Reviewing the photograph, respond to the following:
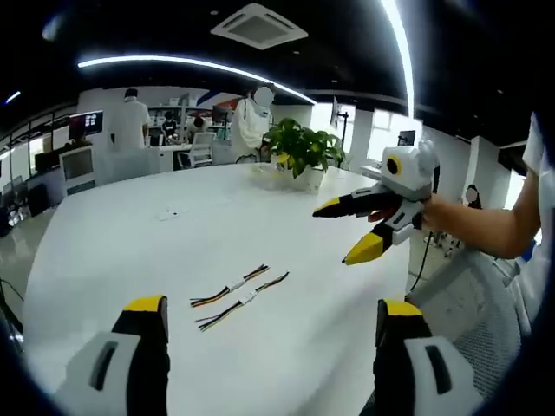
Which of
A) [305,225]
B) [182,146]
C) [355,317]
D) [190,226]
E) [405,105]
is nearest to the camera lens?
[355,317]

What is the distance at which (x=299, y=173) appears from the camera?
2.544 ft

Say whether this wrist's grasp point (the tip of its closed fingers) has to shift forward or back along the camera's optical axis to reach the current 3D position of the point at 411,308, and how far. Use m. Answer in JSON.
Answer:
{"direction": "back", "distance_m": 0.049}

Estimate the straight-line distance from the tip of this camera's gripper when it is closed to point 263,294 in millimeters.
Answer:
170

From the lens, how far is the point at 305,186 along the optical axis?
81.9 cm

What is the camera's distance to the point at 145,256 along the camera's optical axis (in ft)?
0.976

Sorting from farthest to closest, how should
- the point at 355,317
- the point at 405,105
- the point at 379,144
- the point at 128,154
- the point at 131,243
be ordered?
the point at 379,144 > the point at 405,105 > the point at 128,154 > the point at 131,243 > the point at 355,317

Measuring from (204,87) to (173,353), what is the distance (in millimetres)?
6246

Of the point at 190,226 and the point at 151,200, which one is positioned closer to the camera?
the point at 190,226

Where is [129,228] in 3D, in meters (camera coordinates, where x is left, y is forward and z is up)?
(0.384, 0.368, -0.035)

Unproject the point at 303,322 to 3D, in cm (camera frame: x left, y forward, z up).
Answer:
(-4.1, 23.2, -15.6)

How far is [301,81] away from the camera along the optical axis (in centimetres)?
414.7

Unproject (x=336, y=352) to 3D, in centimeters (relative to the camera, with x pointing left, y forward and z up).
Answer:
(-8.0, 18.5, -18.3)

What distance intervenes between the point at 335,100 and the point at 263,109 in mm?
892

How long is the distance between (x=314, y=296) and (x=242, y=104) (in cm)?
174.0

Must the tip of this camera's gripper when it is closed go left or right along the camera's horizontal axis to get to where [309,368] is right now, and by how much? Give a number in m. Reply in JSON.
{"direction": "right", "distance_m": 0.043}

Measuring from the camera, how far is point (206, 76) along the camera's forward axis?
12.725 feet

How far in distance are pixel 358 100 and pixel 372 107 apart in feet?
1.578

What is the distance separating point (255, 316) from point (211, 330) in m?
0.067

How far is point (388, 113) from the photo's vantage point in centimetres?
394.1

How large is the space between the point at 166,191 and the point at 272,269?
562 millimetres

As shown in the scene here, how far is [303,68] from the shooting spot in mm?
3507

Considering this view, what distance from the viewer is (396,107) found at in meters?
3.638

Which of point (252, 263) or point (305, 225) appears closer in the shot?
point (252, 263)

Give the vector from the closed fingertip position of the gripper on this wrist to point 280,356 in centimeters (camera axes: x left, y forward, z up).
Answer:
(-0.8, 5.4, -12.5)

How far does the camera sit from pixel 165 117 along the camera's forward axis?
4.169 m

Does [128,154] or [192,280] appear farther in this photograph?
[128,154]
